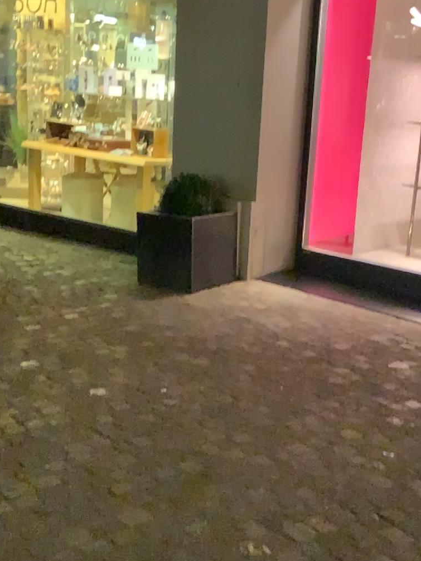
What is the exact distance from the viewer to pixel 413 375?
435 cm

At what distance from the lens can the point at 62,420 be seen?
3.70m

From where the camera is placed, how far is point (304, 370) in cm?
436

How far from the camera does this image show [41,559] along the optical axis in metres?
2.63

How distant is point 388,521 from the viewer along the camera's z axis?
2.89 meters

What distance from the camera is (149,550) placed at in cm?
269

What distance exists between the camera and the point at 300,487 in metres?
3.14

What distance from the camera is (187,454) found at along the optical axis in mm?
3409
